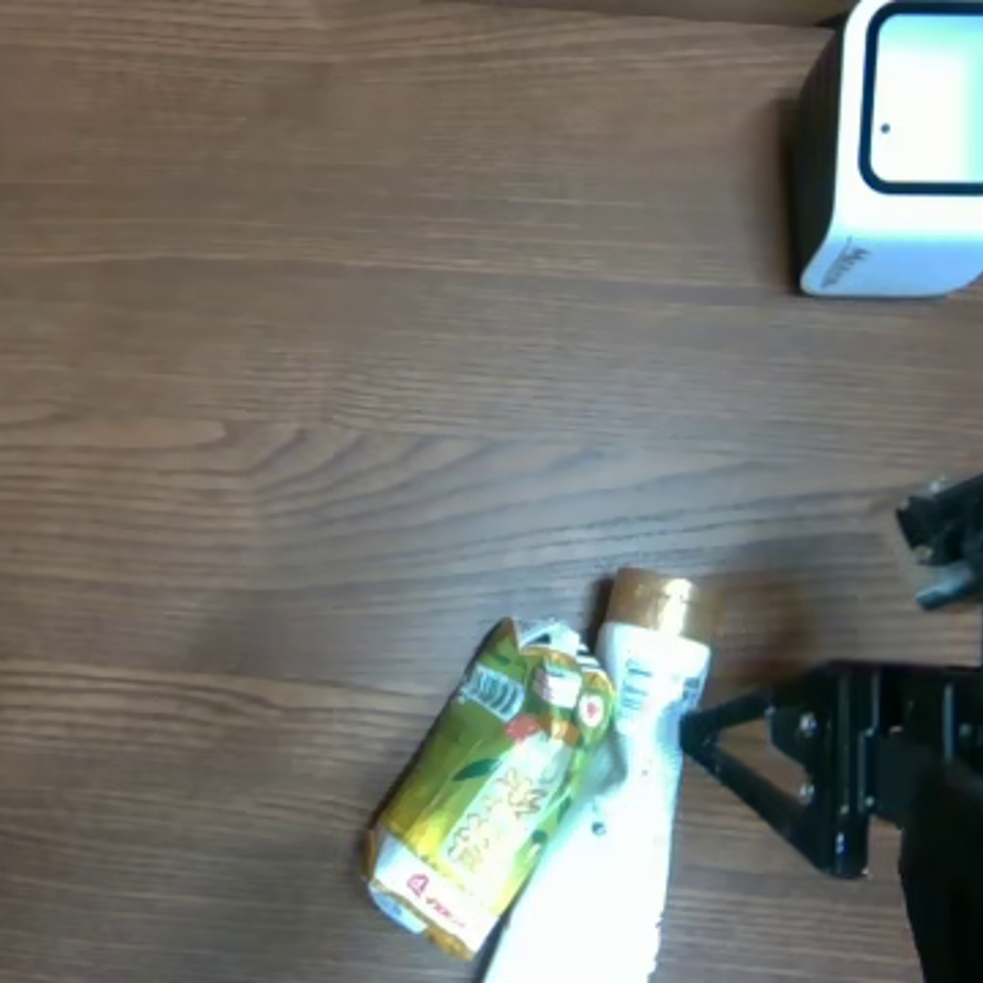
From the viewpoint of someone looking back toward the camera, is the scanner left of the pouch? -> yes
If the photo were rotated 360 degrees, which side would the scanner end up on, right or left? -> right
